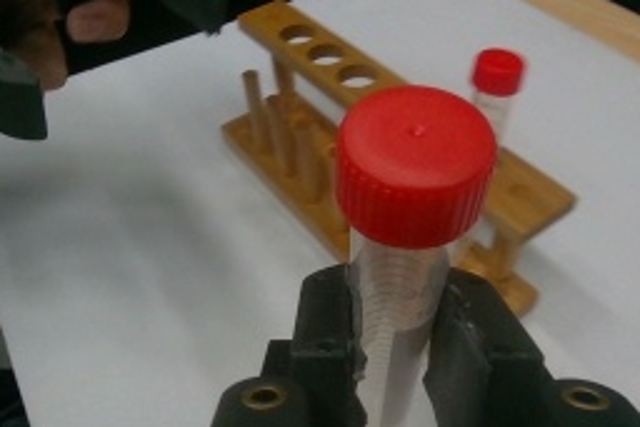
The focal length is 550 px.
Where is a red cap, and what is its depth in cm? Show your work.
Position in the image: (501, 66)
Opposite edges: (477, 67), (521, 77)
Size in pixels = sqrt((521 - 477)^2 + (77 - 67)^2) = 45 px
Physical size: about 1.8 cm
Distance from the camera = focal length * physical size / size in pixels = 550 * 1.8 / 45 = 22.0 cm
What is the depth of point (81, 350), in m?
0.300
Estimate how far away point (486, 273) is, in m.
0.283
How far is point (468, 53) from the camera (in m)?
0.459
